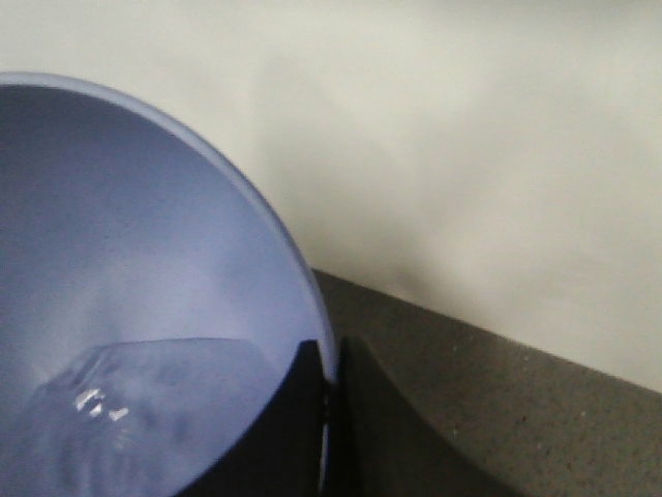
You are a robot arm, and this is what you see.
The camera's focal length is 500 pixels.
**Say the depth of the spot at (x=637, y=267). Report lengths in cm.**
30.6 cm.

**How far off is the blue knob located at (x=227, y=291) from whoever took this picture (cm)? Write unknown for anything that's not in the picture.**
unknown

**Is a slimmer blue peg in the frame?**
No.

**Please tell me whether the spot at (x=456, y=29) or the spot at (x=138, y=20) is farther from the camera.**
The spot at (x=138, y=20).

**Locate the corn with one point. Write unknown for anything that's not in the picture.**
unknown

**Tell me the distance between the spot at (x=540, y=308) and the smooth periwinkle bowl located at (x=133, y=310). Report lengths in cm. Write unknown for anything that's not in the picture.**
29.5 cm.

